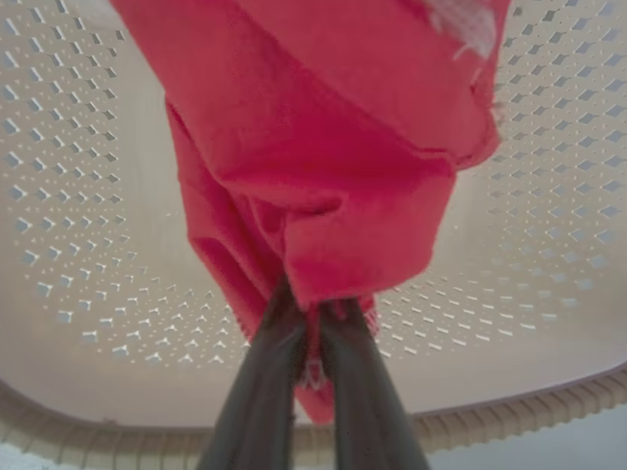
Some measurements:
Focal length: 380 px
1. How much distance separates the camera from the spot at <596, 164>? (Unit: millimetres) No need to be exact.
163mm
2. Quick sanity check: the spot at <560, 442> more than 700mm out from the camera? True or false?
false
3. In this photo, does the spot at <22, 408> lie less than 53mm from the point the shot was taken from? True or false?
false
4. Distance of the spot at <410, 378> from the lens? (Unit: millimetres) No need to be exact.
155mm
